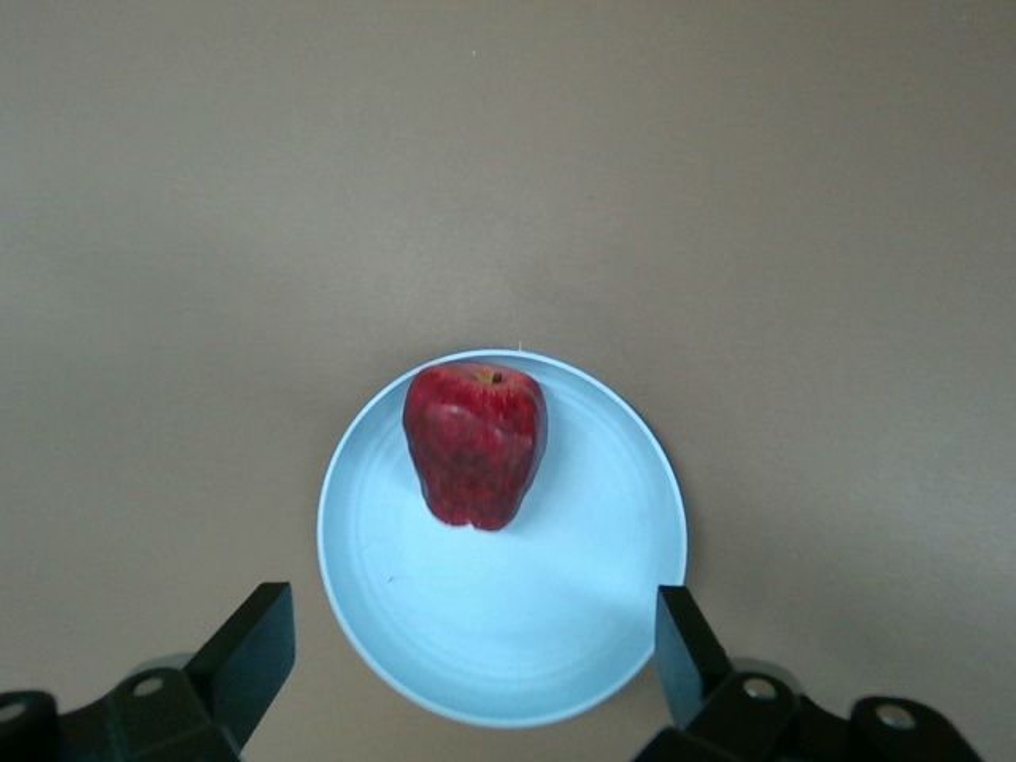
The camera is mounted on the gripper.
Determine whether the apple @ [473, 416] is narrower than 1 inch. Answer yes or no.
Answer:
no
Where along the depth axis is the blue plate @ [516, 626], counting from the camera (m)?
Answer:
0.342 metres
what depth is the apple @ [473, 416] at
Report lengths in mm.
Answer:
272 millimetres
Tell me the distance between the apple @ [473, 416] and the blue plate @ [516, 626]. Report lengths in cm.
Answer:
14.1 centimetres
